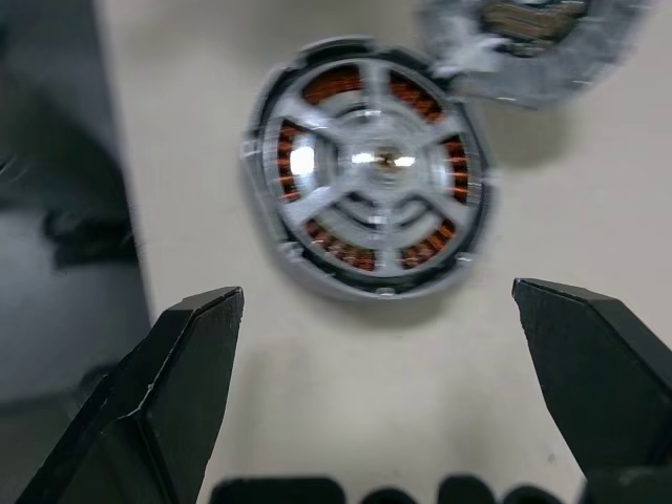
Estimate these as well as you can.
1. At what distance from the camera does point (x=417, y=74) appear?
0.161 meters.
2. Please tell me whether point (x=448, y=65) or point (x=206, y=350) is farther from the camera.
Point (x=448, y=65).
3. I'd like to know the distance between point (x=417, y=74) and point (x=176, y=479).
0.155 meters.
